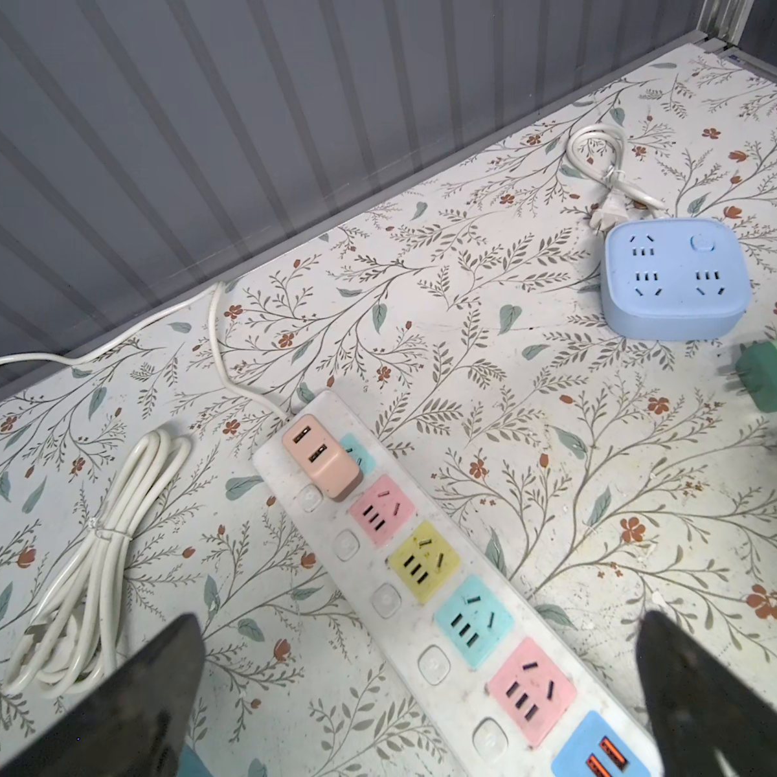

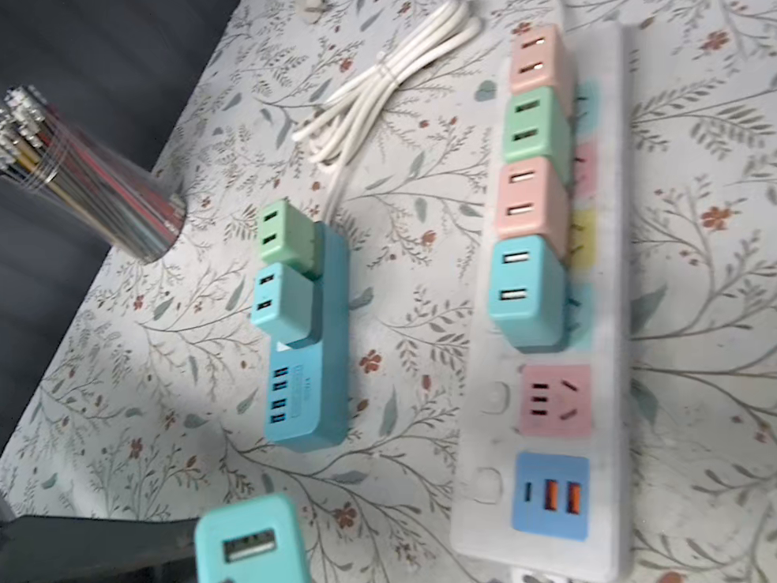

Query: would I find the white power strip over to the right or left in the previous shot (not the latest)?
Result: Right
